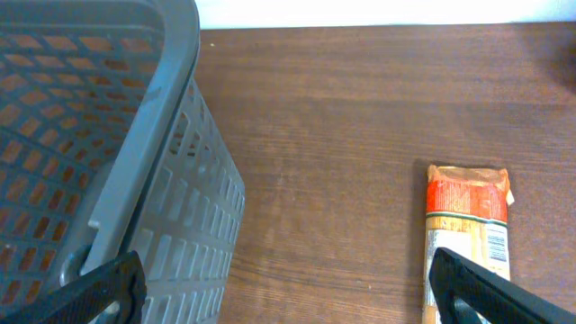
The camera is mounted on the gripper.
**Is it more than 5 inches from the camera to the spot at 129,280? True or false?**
false

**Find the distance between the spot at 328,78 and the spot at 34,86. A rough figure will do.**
~15 inches

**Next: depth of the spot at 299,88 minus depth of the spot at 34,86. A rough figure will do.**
~6 inches

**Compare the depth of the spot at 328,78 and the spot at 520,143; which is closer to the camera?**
the spot at 520,143

